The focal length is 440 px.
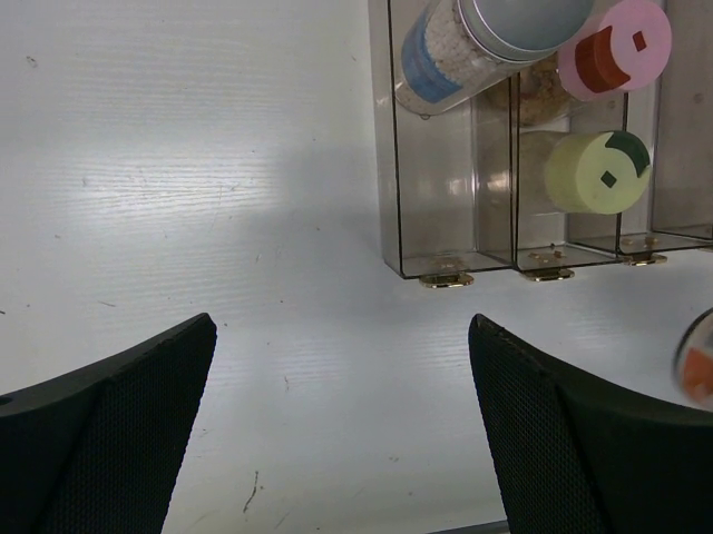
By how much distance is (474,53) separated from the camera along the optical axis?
0.656ft

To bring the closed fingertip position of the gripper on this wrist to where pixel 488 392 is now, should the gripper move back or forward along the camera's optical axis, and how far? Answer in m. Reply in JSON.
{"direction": "back", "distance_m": 0.026}

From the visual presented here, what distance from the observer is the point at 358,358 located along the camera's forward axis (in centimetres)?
36.2

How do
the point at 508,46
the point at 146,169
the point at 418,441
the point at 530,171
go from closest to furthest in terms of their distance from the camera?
1. the point at 508,46
2. the point at 530,171
3. the point at 146,169
4. the point at 418,441

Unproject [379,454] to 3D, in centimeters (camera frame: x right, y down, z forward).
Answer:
(2.0, 16.1, 38.2)

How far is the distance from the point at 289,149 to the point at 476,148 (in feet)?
0.476

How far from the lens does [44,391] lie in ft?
0.276

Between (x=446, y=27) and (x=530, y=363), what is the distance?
174 mm

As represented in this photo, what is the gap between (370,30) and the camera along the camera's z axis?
31.4 centimetres

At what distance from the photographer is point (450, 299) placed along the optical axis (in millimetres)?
365

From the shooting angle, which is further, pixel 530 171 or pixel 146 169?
pixel 146 169

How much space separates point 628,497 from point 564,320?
354 millimetres

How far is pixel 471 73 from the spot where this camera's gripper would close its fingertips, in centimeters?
15.0

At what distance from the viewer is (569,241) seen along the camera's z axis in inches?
14.45

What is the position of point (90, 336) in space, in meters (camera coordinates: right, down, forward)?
(-0.199, 0.049, 0.325)

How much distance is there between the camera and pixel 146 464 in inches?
4.02

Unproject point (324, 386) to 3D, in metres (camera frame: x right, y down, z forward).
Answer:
(-0.026, 0.096, 0.362)

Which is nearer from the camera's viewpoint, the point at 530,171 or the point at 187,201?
the point at 530,171

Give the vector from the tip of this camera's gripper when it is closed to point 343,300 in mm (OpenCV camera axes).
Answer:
(-4, 7, 201)

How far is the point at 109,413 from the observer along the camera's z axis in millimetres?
87

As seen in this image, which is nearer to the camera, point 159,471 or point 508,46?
point 159,471

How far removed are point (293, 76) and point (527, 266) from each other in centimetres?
21.5

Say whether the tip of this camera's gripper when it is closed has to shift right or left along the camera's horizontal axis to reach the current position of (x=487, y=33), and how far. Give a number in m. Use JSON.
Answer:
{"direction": "right", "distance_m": 0.061}

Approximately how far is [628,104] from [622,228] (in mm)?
103

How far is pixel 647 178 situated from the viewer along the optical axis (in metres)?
0.249

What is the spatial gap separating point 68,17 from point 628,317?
496 millimetres

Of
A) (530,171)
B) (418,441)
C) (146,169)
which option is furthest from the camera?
(418,441)
